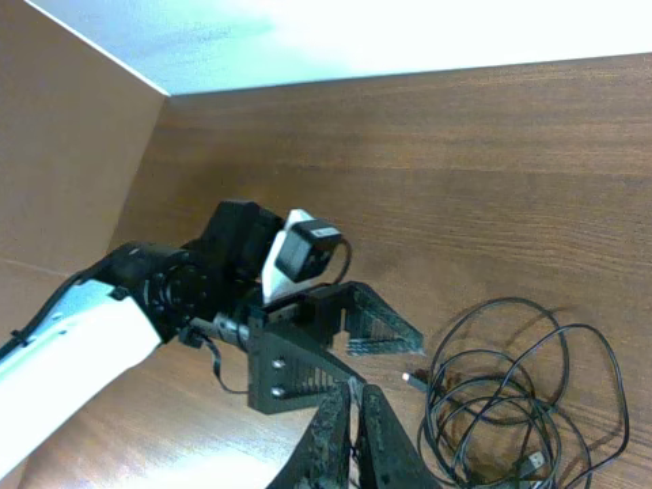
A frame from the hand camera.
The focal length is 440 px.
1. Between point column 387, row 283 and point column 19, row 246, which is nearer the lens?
Point column 387, row 283
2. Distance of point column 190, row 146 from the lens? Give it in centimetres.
87 cm
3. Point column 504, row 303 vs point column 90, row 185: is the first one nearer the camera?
Yes
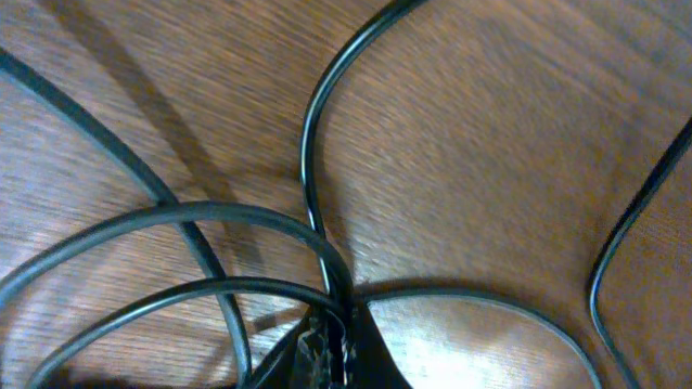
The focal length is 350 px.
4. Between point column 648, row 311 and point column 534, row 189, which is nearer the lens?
Point column 534, row 189
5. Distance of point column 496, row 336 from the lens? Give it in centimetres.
12 cm
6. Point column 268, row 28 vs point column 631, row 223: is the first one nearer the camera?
Yes
